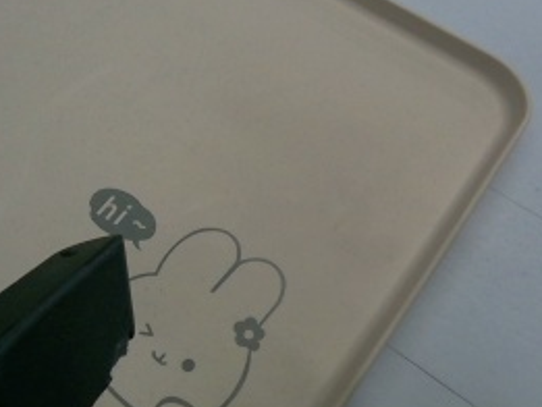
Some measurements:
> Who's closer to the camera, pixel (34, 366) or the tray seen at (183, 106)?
pixel (34, 366)
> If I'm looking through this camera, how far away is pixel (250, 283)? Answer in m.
0.177 meters
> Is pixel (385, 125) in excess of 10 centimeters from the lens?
yes
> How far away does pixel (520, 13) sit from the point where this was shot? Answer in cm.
25.6 centimeters
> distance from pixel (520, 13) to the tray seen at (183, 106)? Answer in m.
0.201 meters
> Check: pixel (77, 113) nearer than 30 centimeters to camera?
yes
